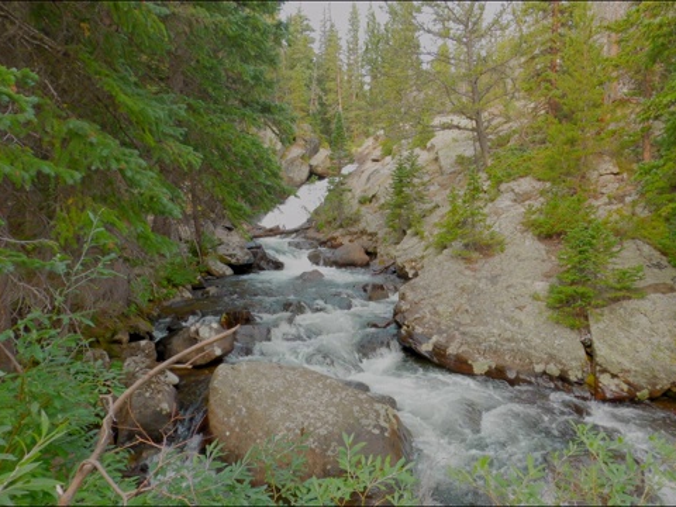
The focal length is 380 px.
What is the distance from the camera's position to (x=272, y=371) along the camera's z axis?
228 inches

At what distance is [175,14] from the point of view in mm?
4666

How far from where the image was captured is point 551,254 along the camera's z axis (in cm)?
979

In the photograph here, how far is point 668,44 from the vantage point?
20.9ft

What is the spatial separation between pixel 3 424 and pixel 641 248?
11101 millimetres

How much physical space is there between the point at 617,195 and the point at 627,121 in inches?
111

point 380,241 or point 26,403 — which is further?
point 380,241

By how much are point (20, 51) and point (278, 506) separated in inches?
193

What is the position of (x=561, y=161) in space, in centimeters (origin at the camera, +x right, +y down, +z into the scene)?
(718, -296, 1188)

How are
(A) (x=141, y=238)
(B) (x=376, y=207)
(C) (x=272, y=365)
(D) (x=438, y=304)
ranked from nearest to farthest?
(A) (x=141, y=238)
(C) (x=272, y=365)
(D) (x=438, y=304)
(B) (x=376, y=207)

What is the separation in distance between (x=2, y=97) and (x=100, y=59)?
2220 millimetres

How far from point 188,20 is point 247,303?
8.54 m

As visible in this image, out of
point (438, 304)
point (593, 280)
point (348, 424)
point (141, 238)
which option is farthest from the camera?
point (438, 304)

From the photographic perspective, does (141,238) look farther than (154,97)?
No

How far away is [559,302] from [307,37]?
4230 cm

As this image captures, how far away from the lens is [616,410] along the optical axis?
629 centimetres

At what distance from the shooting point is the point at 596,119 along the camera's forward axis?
35.9 ft

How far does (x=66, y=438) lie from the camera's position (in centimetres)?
253

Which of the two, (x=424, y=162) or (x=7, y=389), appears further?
(x=424, y=162)

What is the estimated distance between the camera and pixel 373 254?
19.1 m

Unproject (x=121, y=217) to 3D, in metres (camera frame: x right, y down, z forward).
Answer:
(-2.26, -0.38, 4.08)

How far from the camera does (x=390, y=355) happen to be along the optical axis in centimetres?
864

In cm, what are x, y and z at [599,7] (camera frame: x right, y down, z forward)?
(1408, -1322, 1982)
